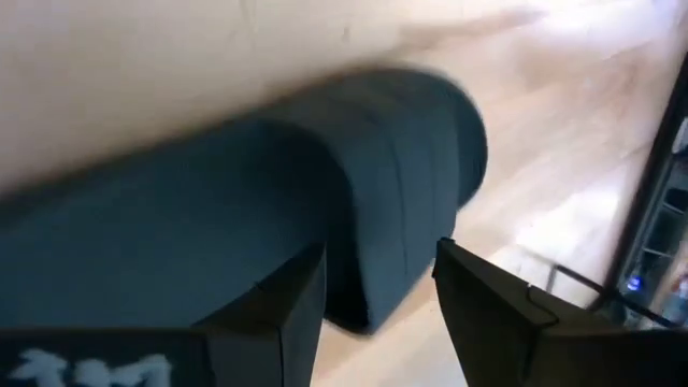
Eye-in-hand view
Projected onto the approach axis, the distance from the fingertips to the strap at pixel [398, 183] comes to 3.1 centimetres.
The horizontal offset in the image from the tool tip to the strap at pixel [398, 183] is 0.9 centimetres right.
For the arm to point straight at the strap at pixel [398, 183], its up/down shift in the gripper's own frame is 1.4 centimetres up.
